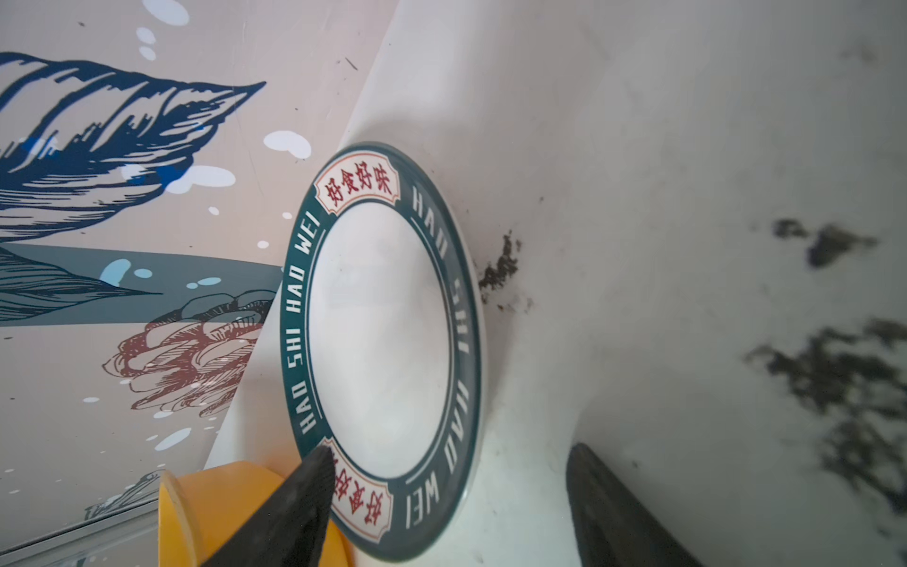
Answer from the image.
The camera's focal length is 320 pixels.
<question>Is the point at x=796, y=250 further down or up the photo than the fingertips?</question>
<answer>Up.</answer>
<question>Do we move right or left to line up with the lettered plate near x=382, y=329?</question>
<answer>Left.</answer>
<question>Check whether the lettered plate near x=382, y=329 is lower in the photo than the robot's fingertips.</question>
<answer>No.</answer>
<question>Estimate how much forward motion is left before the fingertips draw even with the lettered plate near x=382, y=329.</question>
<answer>Roughly 7.3 centimeters.</answer>
